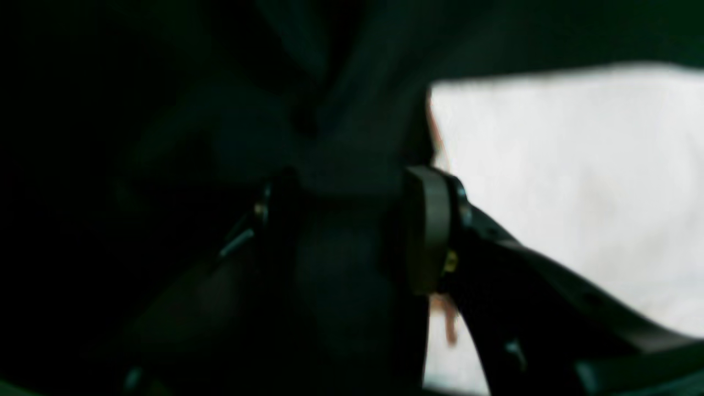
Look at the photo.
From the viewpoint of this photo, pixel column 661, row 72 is 17 cm away.
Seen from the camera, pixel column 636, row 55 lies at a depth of 18 cm.
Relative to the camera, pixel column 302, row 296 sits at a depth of 19 cm.
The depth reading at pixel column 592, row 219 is 18 cm.
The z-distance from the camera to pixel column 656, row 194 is 17 cm.
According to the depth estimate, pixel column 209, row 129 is 19 cm from the camera.
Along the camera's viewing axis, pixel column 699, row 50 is 17 cm out.
